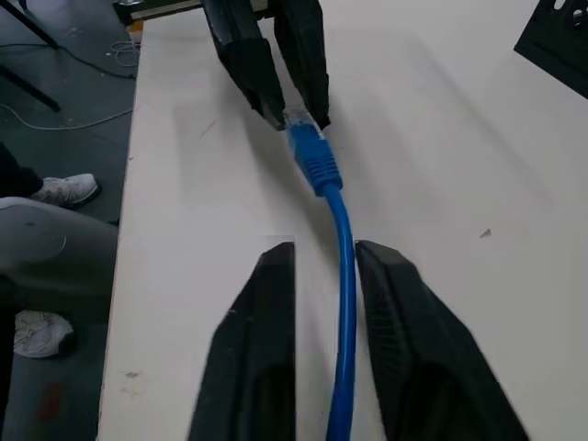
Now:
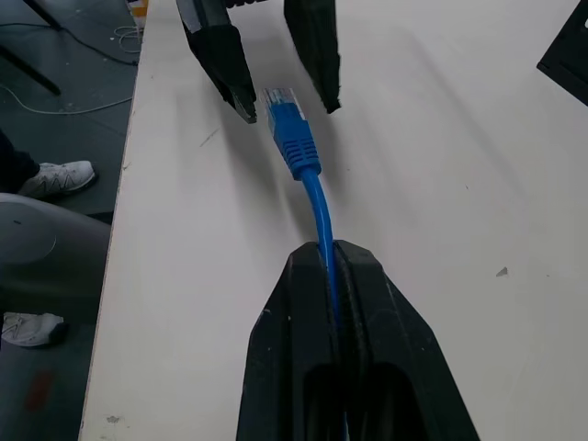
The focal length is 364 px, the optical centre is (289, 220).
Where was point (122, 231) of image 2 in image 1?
[132, 214]
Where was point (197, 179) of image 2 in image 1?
[199, 166]
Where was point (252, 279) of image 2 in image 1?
[254, 251]
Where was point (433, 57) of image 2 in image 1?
[415, 45]
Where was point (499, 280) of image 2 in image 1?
[483, 241]
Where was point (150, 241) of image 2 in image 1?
[158, 222]
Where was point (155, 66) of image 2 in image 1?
[155, 67]
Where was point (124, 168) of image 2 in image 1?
[131, 159]
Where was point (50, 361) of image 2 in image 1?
[61, 371]
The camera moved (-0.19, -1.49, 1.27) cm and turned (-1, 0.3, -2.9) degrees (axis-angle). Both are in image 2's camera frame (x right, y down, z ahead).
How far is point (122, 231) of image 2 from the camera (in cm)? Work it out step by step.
Same point in image 1: (132, 214)
Lens distortion: small
Without the rotation = (132, 214) rotated by (1, -0.3, 2.9) degrees = (130, 200)
Shift in y = 200 − 231 = -31 px
Pixels from centre = 200 − 220 = -20 px
Depth = (focal length × move down − pixels from centre × move ahead) ÷ shift = (364 × (-1.49) − (-20) × 1.27) ÷ (-31) = (-542.36 − (-25.4)) ÷ (-31) = -516.96 ÷ (-31) = 16.7 cm
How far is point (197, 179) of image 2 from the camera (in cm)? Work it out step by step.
Same point in image 1: (199, 166)
Lens distortion: small
Without the rotation = (199, 166) rotated by (1, -0.3, 2.9) degrees = (200, 155)
Shift in y = 155 − 179 = -24 px
Pixels from centre = 155 − 220 = -65 px
Depth = (focal length × move down − pixels from centre × move ahead) ÷ shift = (364 × (-1.49) − (-65) × 1.27) ÷ (-24) = (-542.36 − (-82.55)) ÷ (-24) = -459.81 ÷ (-24) = 19.2 cm
